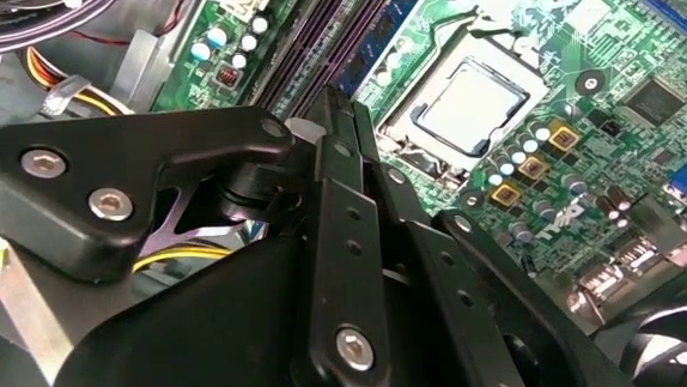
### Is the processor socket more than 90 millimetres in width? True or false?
false

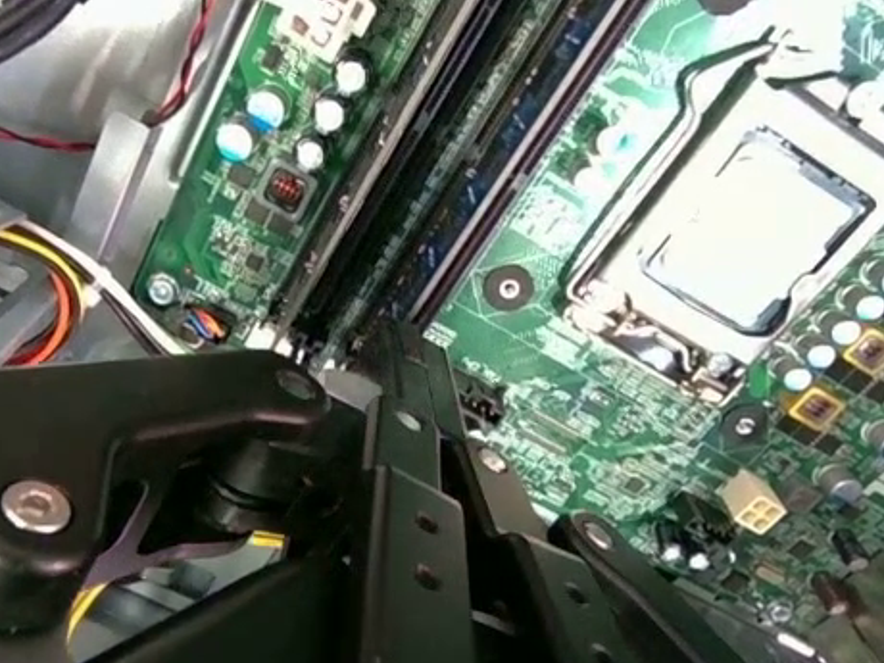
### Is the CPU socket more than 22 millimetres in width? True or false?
true

